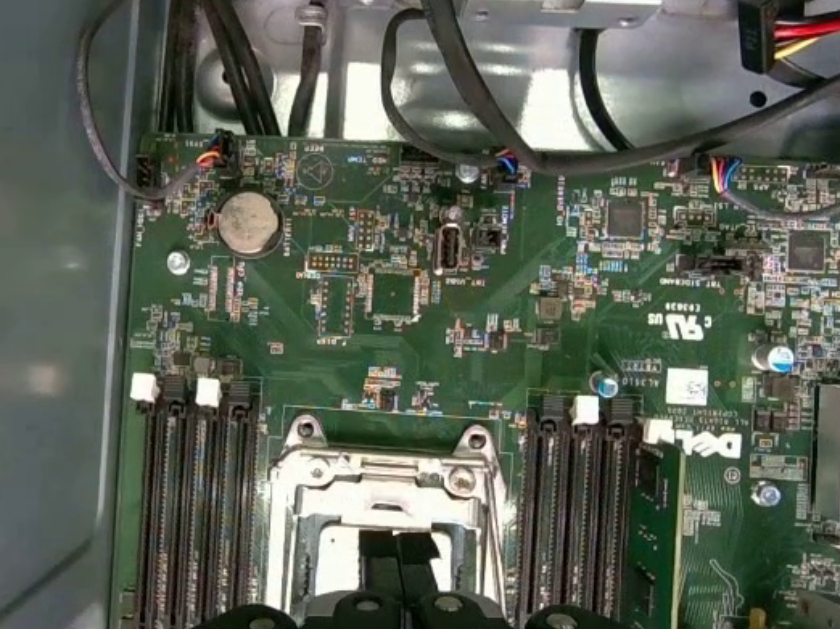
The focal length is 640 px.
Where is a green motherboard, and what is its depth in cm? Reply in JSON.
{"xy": [377, 293], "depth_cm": 21.0}
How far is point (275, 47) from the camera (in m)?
0.232
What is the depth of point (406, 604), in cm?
11.2
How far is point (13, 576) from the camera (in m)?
0.158
